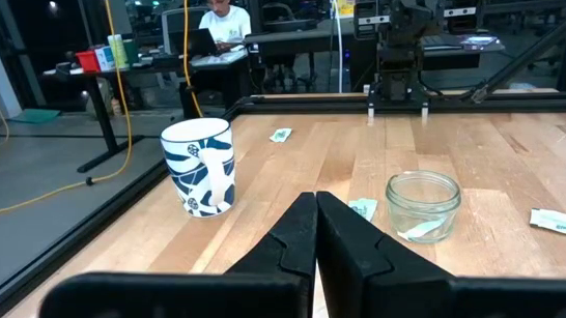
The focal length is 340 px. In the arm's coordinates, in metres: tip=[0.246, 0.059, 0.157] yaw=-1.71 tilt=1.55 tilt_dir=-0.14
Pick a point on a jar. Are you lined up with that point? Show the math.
Jar: pixel (423, 193)
Where the gripper would land if it went straight down: below the image
Offset right in the image ≈ 0.145 m
Offset up in the image ≈ 0.239 m
Image right, in the arm's axes = (cos(yaw), sin(yaw)) = (cos(-1.71), sin(-1.71)) = (-0.139, -0.990)
Image up, in the arm's axes = (-sin(yaw), cos(yaw)) = (0.990, -0.139)
Move = offset right × image right + offset up × image up = 0.145 × (-0.139, -0.990) + 0.239 × (0.990, -0.139) = (0.216, -0.177) m
New position = tip + move = (0.246, 0.059) + (0.216, -0.177) = (0.462, -0.118) m
Length of the move = √(0.216² + (-0.177)²) = 0.279 m
Lined up (within 0.02 m)? 0.279 ≥ 0.02, so no
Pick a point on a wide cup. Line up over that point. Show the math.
Wide cup: pixel (197, 141)
Where the gripper would land if it went straight down: below the image
Offset right in the image ≈ -0.103 m
Offset up in the image ≈ 0.255 m
Image right, in the arm's axes = (cos(yaw), sin(yaw)) = (cos(-1.71), sin(-1.71)) = (-0.139, -0.990)
Image up, in the arm's axes = (-sin(yaw), cos(yaw)) = (0.990, -0.139)
Move = offset right × image right + offset up × image up = -0.103 × (-0.139, -0.990) + 0.255 × (0.990, -0.139) = (0.267, 0.067) m
New position = tip + move = (0.246, 0.059) + (0.267, 0.067) = (0.513, 0.126) m
Length of the move = √(0.267² + 0.067²) = 0.275 m
Lined up already (within 0.02 m)? 0.275 ≥ 0.02, so no
